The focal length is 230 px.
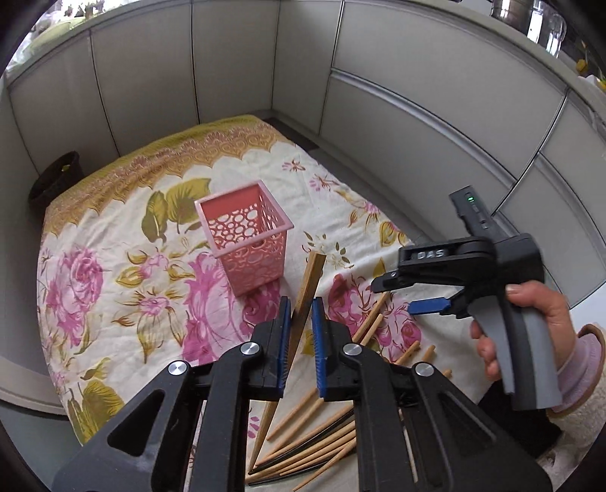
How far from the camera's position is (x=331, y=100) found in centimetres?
77.4

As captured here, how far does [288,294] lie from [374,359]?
218 mm

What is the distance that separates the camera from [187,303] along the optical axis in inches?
10.19

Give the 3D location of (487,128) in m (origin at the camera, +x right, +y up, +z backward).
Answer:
(0.473, 0.305, -0.399)

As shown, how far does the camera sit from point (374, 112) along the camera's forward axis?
66.6 centimetres

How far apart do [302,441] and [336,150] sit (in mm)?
992

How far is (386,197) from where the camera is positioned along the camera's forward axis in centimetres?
86.5

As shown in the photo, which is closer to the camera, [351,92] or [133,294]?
[133,294]

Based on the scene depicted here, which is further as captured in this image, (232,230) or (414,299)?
(414,299)

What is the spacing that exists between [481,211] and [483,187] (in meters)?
0.499

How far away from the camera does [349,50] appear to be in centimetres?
57.6

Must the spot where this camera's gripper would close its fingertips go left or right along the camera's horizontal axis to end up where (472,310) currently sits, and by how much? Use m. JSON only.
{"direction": "right", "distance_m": 0.142}

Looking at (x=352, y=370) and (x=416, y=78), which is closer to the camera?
(x=352, y=370)

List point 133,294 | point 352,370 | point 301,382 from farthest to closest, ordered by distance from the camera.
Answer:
point 133,294
point 301,382
point 352,370

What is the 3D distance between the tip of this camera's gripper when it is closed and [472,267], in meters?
0.128

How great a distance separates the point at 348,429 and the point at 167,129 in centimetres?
114.7

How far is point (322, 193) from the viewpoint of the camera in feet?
1.287

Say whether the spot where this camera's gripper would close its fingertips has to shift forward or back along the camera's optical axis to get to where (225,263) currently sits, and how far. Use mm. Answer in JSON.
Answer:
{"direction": "forward", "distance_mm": 79}

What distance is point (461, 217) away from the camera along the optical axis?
17.9 cm

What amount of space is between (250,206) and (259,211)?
0.013 meters

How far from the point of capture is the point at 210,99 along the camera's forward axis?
84.1cm

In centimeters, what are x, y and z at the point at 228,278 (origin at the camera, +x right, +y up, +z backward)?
(-7.7, -3.2, -23.3)

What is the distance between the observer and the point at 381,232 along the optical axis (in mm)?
352

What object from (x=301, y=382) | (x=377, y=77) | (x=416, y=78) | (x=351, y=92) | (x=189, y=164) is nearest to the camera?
(x=301, y=382)

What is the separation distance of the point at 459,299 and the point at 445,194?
0.534 metres

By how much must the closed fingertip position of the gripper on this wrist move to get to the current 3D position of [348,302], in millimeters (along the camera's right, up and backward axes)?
(56, -34, -153)

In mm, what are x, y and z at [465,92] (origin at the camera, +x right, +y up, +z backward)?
(421, 402, -393)
